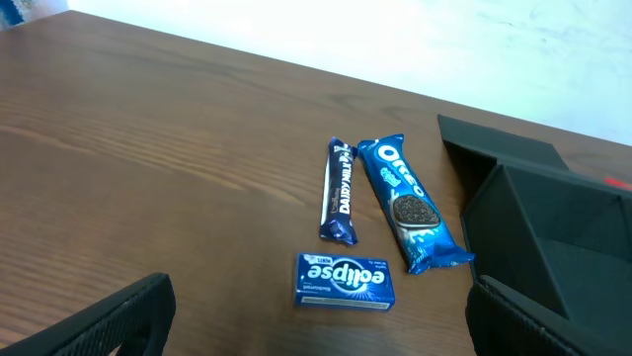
Does a 0.68 in opening suffice to grasp the blue Eclipse box across its width? Yes or no? Answer: No
In this picture, how far from the camera is the blue Oreo packet at pixel x=431, y=250? A rough figure will do. Answer in a sentence. Answer: Looking through the camera, the blue Oreo packet at pixel x=431, y=250 is about 11 in away.
Give me the longest visible dimension of the blue Eclipse box. A rough figure will do. Answer in a sentence. Answer: Measured along its longest side, the blue Eclipse box is about 3 in.
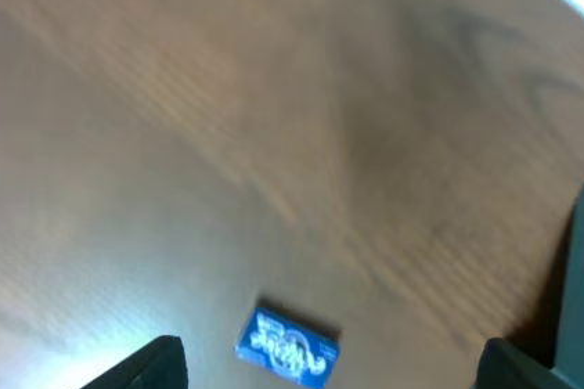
Does a 2.7 in opening suffice to grasp the blue Oreo packet across its width? Yes or no? Answer: Yes
In this picture, how far from the camera is the blue Oreo packet? A rough figure will do. Answer in a sentence. Answer: Looking through the camera, the blue Oreo packet is about 14 in away.
Give me the longest visible dimension of the blue Oreo packet. A rough figure will do. Answer in a sentence. Answer: Measured along its longest side, the blue Oreo packet is about 3 in.
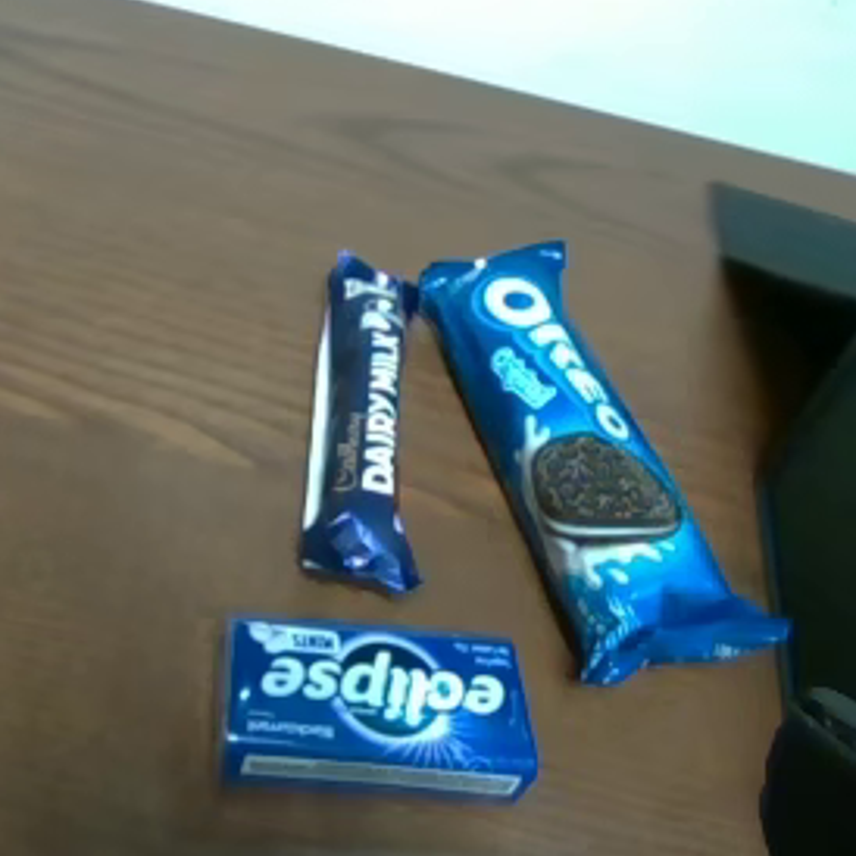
In this picture, how far from the camera is the blue Eclipse box? A rough figure will do. Answer in a sentence. Answer: Looking through the camera, the blue Eclipse box is about 10 in away.
